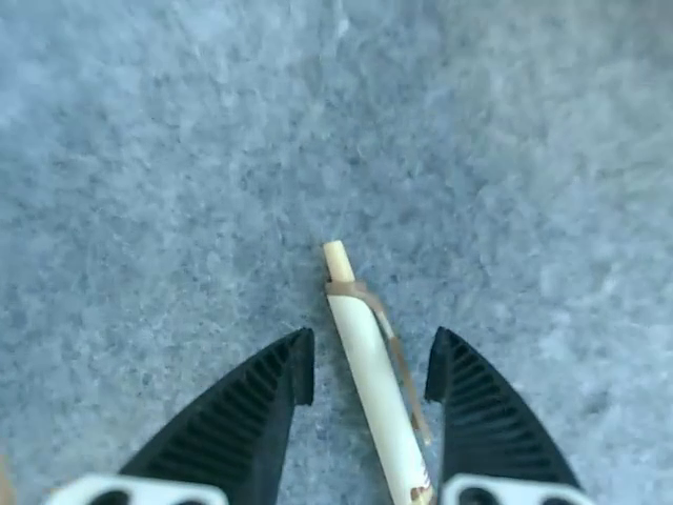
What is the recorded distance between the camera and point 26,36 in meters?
0.13

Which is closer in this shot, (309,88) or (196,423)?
(196,423)

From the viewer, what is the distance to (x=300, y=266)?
130 millimetres

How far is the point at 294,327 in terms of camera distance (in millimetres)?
129

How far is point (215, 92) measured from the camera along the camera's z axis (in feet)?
0.43

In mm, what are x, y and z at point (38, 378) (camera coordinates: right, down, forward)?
(-82, 33, 125)

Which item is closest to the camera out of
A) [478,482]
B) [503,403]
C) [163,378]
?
[478,482]

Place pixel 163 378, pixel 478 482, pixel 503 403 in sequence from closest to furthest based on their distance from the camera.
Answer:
pixel 478 482
pixel 503 403
pixel 163 378

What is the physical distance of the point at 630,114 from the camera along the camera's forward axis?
137mm

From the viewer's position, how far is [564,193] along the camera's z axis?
135 mm

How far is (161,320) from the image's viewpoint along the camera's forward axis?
127mm

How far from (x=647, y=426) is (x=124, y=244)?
152 millimetres

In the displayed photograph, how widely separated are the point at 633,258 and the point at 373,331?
77 millimetres

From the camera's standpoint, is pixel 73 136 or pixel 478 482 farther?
pixel 73 136

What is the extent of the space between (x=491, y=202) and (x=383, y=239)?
0.106ft

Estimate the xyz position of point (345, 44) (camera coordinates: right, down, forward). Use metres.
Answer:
(-0.001, -0.059, 0.134)

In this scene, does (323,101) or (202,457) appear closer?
(202,457)

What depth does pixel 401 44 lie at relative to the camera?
13.5cm

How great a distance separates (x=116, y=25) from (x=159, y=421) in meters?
0.11

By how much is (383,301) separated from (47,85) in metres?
0.11

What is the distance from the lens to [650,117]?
13.8 cm

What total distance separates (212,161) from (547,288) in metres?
0.10

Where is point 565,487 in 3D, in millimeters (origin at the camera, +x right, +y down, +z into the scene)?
(35, 38, 77)
